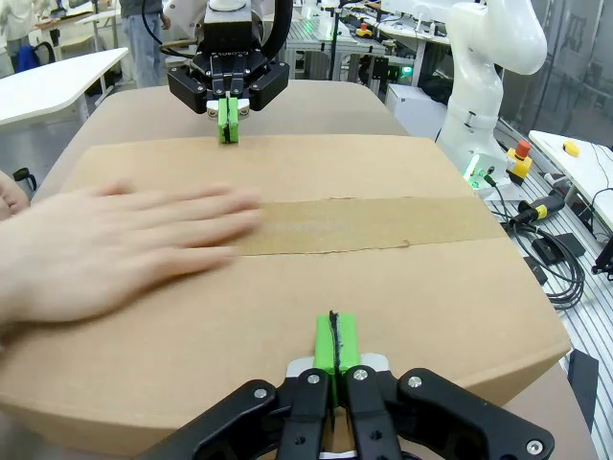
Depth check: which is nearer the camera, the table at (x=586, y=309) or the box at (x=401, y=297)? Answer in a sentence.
Of the table at (x=586, y=309) and the box at (x=401, y=297), the shallower in depth is the box.
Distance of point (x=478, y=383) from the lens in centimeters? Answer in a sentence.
Measured from the camera, point (x=478, y=383) is 15.0 cm away.
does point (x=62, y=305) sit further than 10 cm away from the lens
Yes.
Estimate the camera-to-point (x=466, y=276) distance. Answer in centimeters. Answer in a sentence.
From where the picture was taken, point (x=466, y=276) is about 20.0 cm away.
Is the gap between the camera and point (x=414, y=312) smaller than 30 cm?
Yes.
